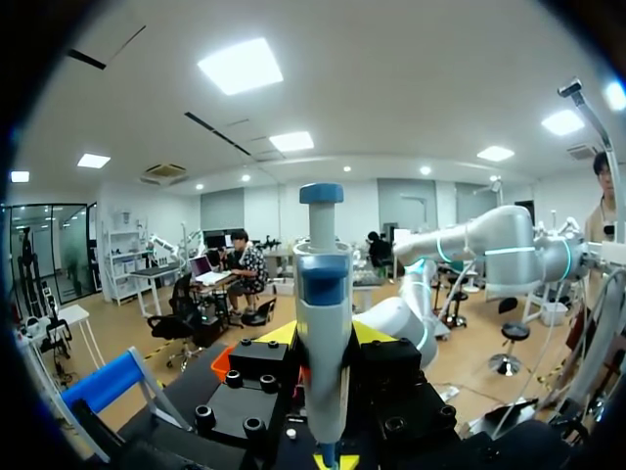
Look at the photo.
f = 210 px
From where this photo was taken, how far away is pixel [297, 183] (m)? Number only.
5.34

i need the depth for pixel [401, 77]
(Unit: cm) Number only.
137

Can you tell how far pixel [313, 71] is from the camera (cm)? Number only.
136

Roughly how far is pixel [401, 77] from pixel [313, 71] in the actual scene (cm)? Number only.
82

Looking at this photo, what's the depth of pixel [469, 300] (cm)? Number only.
292

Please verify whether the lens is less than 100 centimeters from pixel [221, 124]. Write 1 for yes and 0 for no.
0

